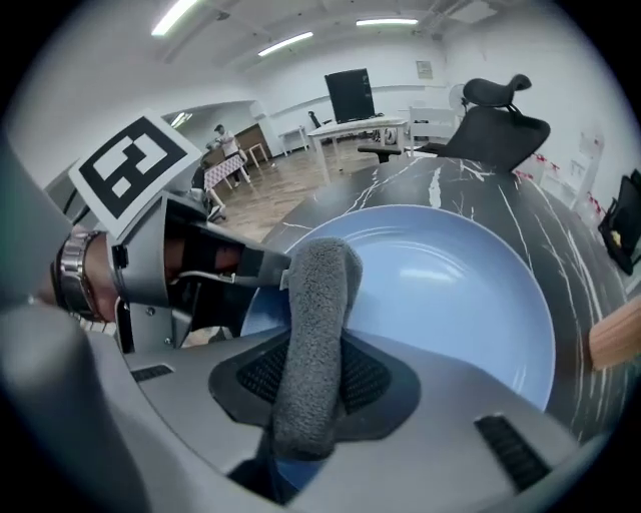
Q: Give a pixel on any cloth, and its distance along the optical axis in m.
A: x=323, y=290, 0.097 m
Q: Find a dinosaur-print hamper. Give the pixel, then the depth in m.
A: There isn't a dinosaur-print hamper in this view.
